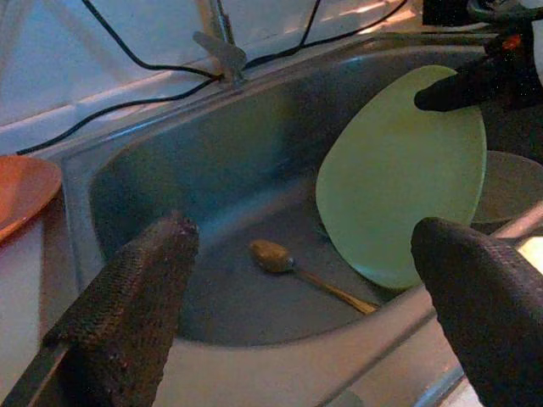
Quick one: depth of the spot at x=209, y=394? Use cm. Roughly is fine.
The spot at x=209, y=394 appears at a camera distance of 13 cm.
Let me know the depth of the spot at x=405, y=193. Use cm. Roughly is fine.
The distance between the lens and the spot at x=405, y=193 is 36 cm.
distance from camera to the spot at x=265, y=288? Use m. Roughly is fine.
The spot at x=265, y=288 has a depth from the camera of 0.41 m.
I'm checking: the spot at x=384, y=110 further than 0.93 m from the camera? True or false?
false
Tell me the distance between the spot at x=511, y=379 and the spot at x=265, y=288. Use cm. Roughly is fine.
Measured point to point, the spot at x=511, y=379 and the spot at x=265, y=288 are 36 cm apart.
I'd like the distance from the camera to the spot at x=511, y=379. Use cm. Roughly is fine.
Measured from the camera, the spot at x=511, y=379 is 6 cm away.
